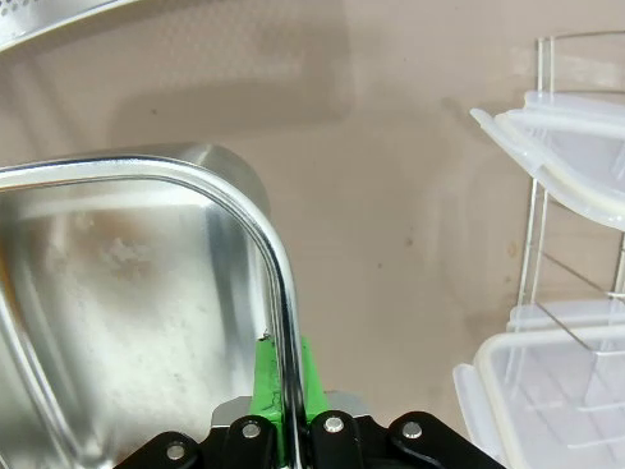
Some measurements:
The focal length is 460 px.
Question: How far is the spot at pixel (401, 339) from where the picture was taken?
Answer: I'd say 32.8 cm.

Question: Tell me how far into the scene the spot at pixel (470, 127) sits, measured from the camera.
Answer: Roughly 29.5 cm.

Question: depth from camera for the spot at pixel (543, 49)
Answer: Roughly 28.3 cm from the viewpoint.

